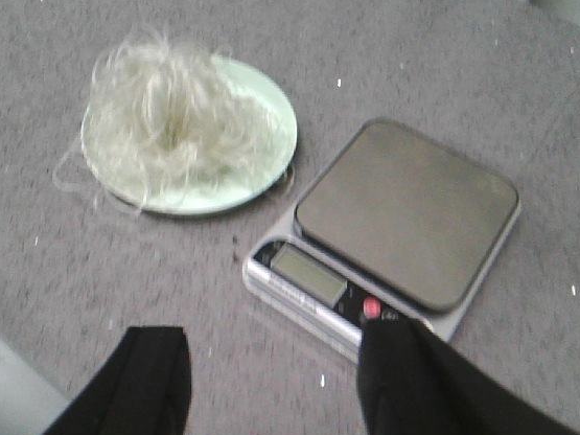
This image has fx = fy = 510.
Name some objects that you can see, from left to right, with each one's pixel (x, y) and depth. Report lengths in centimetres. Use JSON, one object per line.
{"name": "white stringy fiber bundle", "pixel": [161, 115], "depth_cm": 38.9}
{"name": "light green plate", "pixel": [245, 79], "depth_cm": 48.7}
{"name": "silver digital kitchen scale", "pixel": [400, 221], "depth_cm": 38.2}
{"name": "gray metal object", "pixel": [416, 214], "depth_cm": 38.6}

